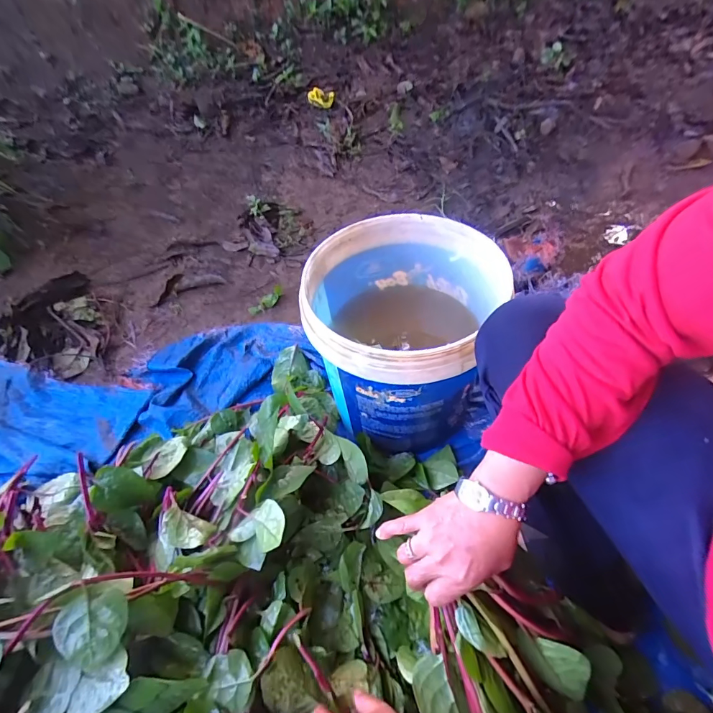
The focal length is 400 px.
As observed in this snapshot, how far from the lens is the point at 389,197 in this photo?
4.133 ft

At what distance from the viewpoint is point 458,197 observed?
1.190 metres

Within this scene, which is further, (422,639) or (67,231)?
(67,231)

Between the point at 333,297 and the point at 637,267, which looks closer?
the point at 637,267

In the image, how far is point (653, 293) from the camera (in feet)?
0.975

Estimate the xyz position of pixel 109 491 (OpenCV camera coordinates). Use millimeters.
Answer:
(-355, 194, 580)

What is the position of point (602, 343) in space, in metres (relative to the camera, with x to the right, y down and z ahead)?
(0.200, -0.010, 0.328)

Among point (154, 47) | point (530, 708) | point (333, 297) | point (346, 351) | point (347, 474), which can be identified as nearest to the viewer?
point (530, 708)

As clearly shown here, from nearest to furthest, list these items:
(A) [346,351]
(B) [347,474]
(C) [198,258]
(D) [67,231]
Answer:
(A) [346,351], (B) [347,474], (C) [198,258], (D) [67,231]

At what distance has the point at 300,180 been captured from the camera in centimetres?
142.9

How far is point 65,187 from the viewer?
139.1cm

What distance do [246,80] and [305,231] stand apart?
3.759 feet

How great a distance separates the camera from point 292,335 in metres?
0.923

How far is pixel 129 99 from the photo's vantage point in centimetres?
175.3

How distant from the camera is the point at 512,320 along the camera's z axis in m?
0.436

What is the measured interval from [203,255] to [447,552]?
3.411 feet

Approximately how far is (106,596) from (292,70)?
188.0 cm

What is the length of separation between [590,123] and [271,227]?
108.5cm

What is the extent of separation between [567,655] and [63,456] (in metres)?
0.828

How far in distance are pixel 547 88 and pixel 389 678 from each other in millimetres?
1855

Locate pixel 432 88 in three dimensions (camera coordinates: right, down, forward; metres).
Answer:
(0.283, -0.999, 1.506)

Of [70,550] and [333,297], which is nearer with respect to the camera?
[70,550]

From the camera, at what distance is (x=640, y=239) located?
0.316m
